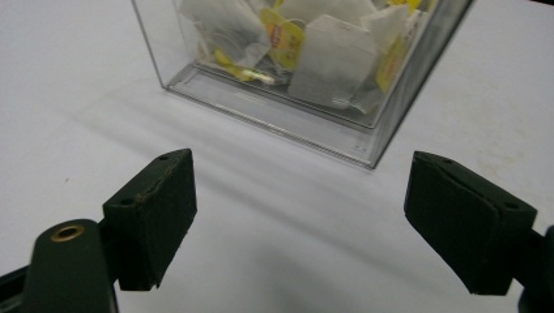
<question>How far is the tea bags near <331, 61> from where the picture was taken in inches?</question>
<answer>6.1 in</answer>
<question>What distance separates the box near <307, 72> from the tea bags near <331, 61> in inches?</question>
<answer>0.7 in</answer>
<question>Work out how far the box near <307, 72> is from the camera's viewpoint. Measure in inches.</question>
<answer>6.6 in</answer>
